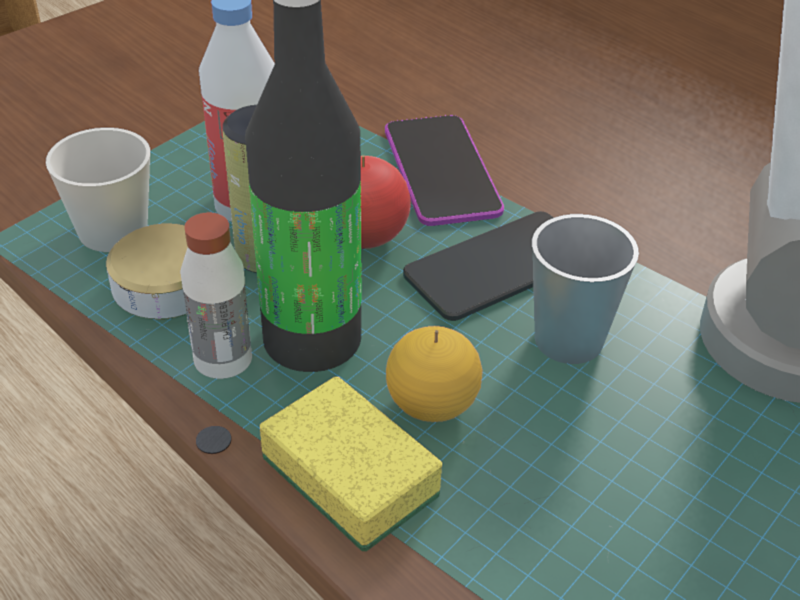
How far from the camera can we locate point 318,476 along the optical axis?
0.70 metres

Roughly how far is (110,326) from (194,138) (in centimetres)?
26.3

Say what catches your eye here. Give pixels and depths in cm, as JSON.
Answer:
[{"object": "sponge", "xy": [351, 462], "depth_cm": 70.5}, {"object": "cup", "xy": [107, 201], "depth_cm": 86.7}]

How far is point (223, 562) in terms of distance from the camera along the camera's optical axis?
160.1 cm

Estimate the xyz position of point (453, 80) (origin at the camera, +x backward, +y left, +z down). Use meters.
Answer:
(-1.131, -0.056, -0.228)

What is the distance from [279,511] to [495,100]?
54.4 centimetres

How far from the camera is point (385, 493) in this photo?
687 millimetres

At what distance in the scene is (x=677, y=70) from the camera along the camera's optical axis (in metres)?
1.16

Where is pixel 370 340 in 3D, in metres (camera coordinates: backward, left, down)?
(-0.840, 0.023, 0.031)

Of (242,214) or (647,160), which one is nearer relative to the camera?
(242,214)

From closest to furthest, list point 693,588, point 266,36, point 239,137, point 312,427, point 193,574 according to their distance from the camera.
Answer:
point 693,588, point 312,427, point 239,137, point 266,36, point 193,574

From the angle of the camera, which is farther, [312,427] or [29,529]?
[29,529]

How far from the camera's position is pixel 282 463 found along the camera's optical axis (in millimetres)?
727

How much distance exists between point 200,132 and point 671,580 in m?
0.61

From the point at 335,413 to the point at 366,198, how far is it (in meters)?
0.21

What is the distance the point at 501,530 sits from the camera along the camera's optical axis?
2.331ft

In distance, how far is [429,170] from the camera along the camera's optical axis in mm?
995

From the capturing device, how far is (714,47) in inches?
47.02
